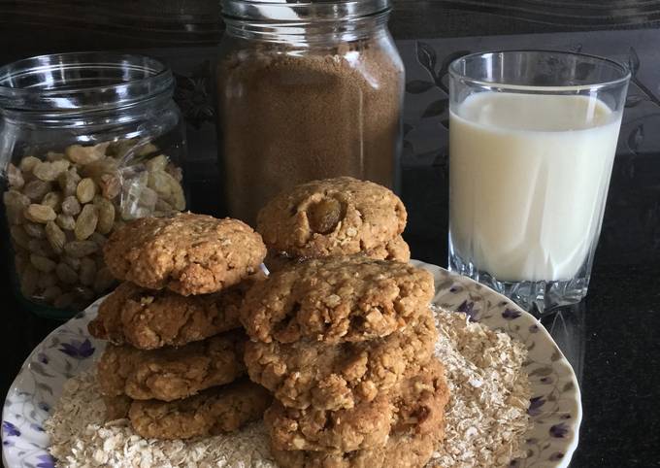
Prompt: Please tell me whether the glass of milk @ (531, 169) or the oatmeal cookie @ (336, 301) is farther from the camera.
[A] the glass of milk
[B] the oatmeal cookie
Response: A

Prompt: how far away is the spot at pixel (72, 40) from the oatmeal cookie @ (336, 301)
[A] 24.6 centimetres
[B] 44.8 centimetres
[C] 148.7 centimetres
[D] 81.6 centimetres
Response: A

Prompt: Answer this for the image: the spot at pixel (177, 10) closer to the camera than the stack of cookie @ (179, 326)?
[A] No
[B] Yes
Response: A

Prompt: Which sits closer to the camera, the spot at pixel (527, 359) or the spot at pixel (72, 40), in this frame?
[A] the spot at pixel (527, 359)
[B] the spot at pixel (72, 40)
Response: A

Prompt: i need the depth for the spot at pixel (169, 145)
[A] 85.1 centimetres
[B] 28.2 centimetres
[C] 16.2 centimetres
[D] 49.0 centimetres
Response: D

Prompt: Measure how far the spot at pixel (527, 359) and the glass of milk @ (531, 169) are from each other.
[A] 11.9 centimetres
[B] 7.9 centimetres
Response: B

